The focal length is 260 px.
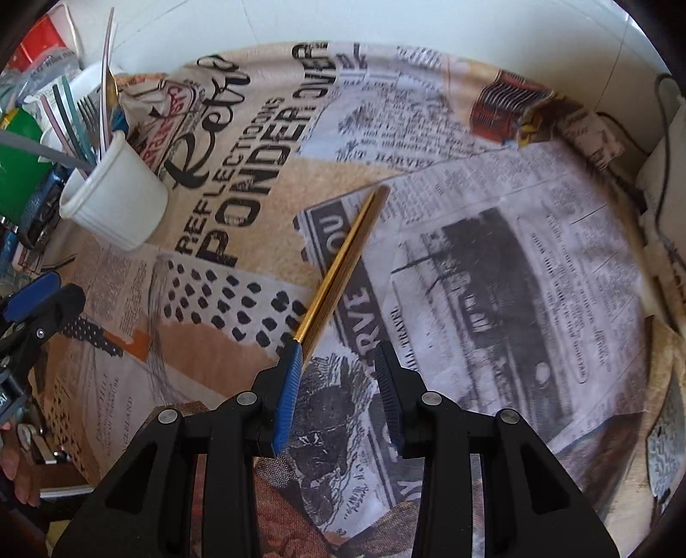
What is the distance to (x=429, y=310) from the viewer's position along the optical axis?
149 millimetres

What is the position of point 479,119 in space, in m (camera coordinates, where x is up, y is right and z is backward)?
(0.166, 0.146, -0.201)

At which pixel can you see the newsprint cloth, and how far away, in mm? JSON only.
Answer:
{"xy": [493, 266], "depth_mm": 151}

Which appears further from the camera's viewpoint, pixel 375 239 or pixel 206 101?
pixel 206 101

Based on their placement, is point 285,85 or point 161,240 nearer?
point 161,240

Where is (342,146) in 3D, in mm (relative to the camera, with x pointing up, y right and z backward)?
(117, 6, -205)

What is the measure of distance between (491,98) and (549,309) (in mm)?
239

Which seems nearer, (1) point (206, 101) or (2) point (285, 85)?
(2) point (285, 85)

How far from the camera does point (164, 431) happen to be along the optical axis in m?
0.055

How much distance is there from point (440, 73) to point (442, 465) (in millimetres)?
314

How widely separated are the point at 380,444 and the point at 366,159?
0.202 metres

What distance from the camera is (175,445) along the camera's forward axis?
0.052m

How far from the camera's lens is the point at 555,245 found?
0.148 m

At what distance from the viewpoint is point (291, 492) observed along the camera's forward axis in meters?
0.124

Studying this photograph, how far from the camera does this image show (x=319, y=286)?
165mm

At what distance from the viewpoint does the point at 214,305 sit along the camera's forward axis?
17.2cm

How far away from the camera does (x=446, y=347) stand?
0.463 feet
